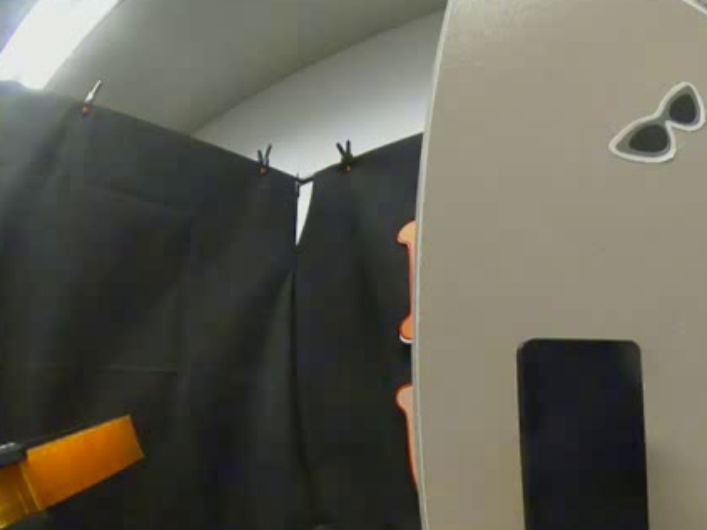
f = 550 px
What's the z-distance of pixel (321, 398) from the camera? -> 116.4 centimeters.
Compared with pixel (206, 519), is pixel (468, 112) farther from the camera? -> Nope.
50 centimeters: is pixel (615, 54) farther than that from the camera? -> Nope.
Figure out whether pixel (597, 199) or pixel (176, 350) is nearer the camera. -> Pixel (597, 199).
